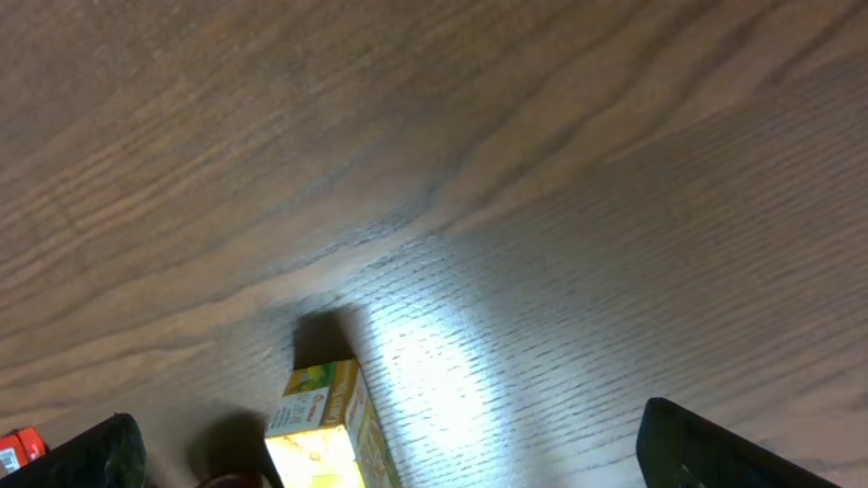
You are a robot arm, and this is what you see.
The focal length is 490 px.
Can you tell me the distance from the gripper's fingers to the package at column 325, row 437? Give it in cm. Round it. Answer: Close to 13 centimetres.
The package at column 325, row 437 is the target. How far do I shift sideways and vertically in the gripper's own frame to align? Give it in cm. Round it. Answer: You'd move 2 centimetres left and 9 centimetres down.
